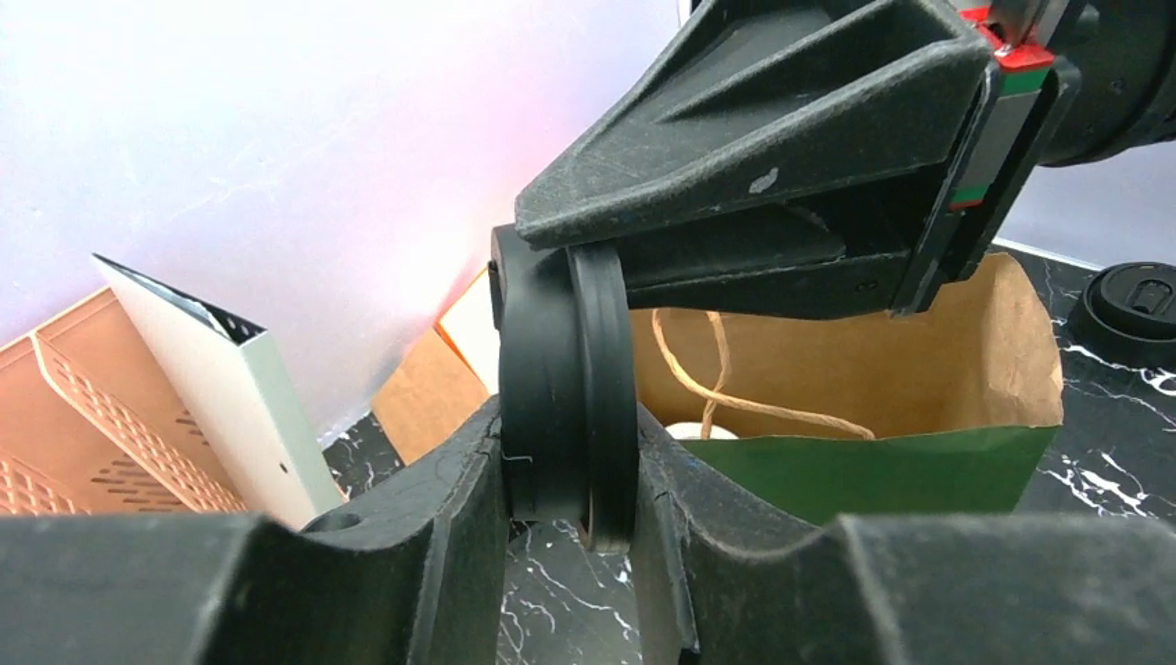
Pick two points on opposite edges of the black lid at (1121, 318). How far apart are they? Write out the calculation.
Actual size ≈ 8.8 cm
Opposite edges: (1121, 265), (1121, 363)
Size in the image = 363 − 265 = 98 px
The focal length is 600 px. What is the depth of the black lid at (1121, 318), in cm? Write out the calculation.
Distance from the camera = focal length × actual size / size in the image = 600 × 8.8 / 98 = 53.9 cm
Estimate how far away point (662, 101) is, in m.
0.115
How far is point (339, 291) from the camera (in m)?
0.639
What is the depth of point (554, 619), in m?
0.493
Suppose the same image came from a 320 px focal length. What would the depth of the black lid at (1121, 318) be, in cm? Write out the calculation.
Distance from the camera = focal length × actual size / size in the image = 320 × 8.8 / 98 = 28.7 cm
